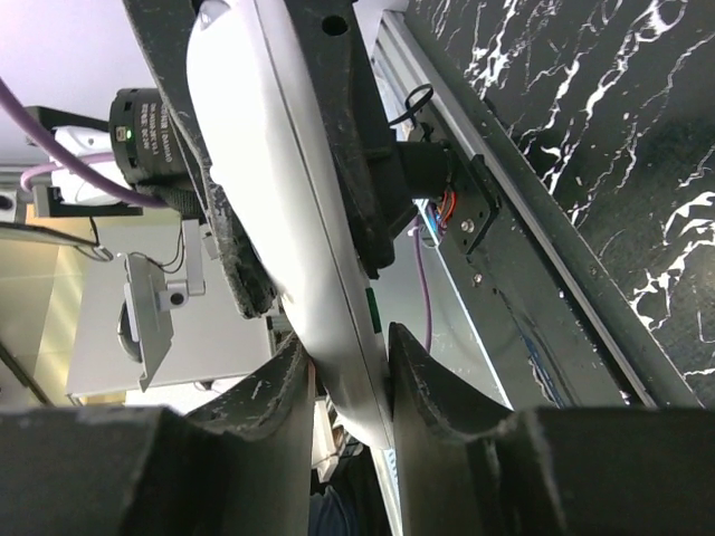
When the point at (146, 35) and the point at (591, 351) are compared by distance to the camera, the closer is the point at (146, 35).
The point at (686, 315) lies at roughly 0.258 m from the camera.
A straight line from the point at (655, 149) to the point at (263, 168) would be 0.287 m long.
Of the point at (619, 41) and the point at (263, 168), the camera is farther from the point at (619, 41).
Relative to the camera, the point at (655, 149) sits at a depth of 0.269 m.
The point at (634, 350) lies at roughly 0.293 m from the camera.
